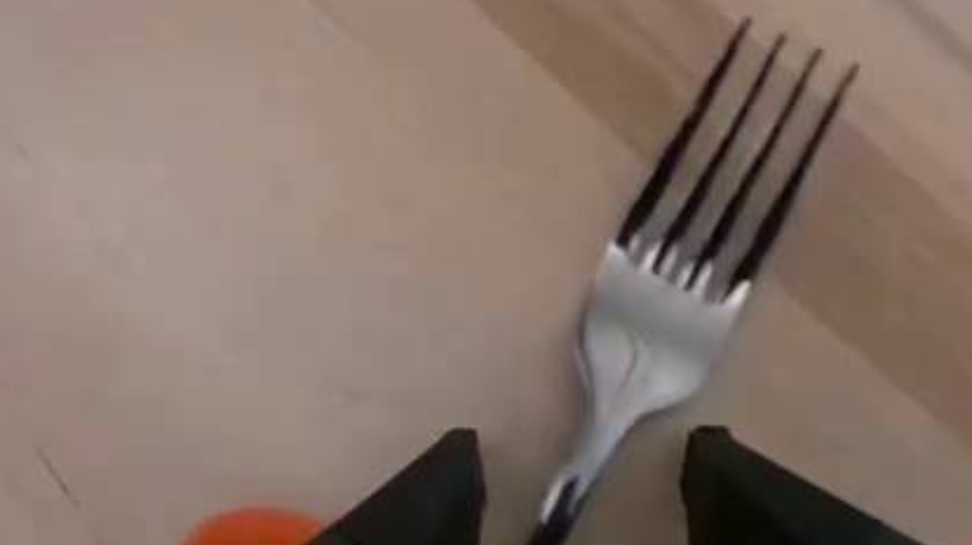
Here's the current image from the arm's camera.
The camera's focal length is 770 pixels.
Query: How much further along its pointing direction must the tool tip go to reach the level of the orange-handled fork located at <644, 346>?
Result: 0.4 in.
